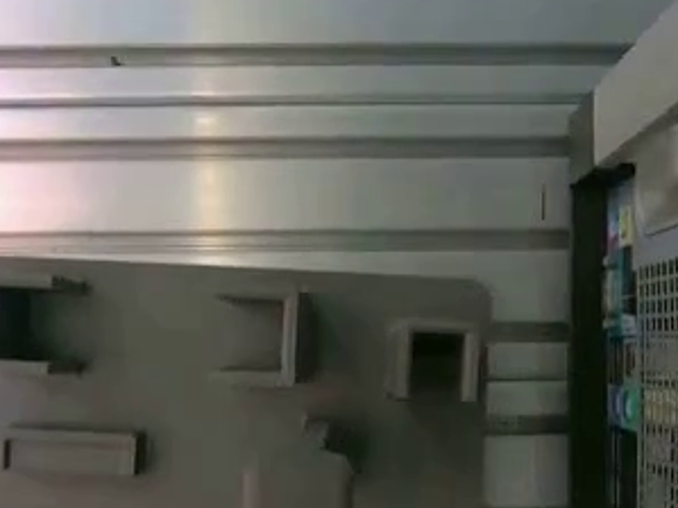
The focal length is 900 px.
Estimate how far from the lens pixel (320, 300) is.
Estimated at 37.8 cm.
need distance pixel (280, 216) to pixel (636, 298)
Approximately 15.1 cm.
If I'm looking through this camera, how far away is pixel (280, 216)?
Looks like 38.8 cm.
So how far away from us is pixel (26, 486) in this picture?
Around 37.2 cm.
